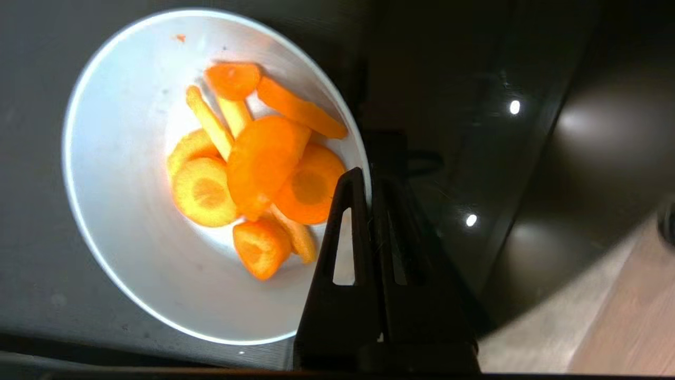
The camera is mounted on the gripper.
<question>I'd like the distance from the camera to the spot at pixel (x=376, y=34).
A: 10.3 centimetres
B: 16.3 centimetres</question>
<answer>B</answer>
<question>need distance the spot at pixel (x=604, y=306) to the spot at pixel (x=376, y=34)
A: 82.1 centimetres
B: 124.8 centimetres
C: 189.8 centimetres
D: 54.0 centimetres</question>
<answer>A</answer>
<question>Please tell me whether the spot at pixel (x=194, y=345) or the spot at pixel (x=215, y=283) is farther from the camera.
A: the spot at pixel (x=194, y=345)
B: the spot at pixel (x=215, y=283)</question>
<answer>A</answer>
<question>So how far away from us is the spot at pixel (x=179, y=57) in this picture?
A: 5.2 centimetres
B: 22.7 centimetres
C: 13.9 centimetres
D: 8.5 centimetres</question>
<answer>C</answer>
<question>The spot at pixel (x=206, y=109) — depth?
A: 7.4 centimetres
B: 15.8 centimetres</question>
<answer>B</answer>
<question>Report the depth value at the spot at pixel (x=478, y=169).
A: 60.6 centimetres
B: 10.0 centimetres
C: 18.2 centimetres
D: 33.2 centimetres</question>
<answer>C</answer>
